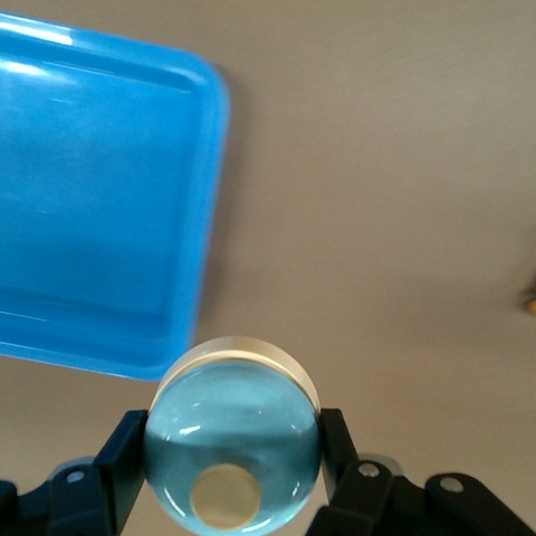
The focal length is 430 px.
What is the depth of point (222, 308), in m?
0.379
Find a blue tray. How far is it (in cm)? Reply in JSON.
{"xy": [61, 147], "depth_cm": 33.5}
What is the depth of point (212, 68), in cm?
31.8
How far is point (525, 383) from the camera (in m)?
0.398
